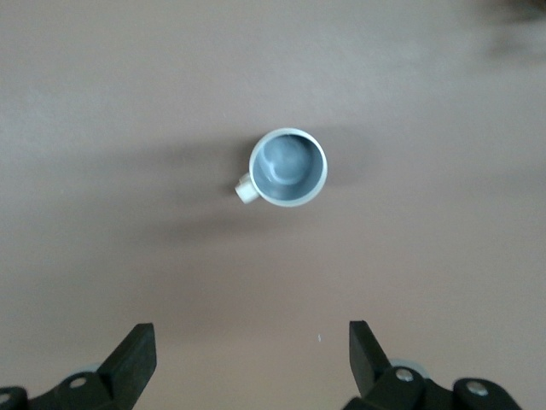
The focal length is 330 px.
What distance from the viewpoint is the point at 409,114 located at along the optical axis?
42.8cm

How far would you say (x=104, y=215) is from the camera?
1.546 feet

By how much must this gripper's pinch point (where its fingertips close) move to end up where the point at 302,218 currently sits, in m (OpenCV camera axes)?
(0.049, -0.043, 0.305)

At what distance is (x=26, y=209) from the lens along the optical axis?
470mm

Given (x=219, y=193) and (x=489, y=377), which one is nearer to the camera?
(x=219, y=193)

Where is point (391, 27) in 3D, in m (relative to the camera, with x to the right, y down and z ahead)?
(0.142, -0.218, 0.400)

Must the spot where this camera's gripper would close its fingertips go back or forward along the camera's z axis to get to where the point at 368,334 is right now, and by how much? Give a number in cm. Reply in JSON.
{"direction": "back", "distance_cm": 3.0}

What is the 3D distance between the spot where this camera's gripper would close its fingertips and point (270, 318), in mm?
369

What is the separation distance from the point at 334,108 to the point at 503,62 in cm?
21.6

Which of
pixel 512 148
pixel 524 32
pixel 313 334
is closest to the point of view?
pixel 524 32

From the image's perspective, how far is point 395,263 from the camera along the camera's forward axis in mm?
487

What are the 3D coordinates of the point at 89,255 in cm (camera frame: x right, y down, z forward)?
(-27.7, 7.4, 48.9)

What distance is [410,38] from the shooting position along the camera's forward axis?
0.403m

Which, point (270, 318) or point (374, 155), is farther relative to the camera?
point (270, 318)

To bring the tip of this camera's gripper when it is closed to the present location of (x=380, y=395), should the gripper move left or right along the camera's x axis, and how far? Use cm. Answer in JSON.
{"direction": "right", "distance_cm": 4.2}

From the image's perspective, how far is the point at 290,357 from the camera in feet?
1.752

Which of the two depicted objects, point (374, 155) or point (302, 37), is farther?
point (374, 155)

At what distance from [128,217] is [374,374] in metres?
0.436

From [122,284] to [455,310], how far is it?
51.5cm

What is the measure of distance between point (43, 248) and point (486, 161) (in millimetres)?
645

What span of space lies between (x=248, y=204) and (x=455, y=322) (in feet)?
1.224

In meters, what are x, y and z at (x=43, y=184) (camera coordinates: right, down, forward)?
(-0.325, -0.030, 0.460)

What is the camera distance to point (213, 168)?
45.1cm

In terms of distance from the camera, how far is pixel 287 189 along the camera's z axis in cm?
42.8

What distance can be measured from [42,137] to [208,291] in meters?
0.315

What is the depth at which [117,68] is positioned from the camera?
41.7 centimetres

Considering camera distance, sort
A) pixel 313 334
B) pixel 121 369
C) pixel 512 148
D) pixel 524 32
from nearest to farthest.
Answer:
pixel 121 369
pixel 524 32
pixel 512 148
pixel 313 334
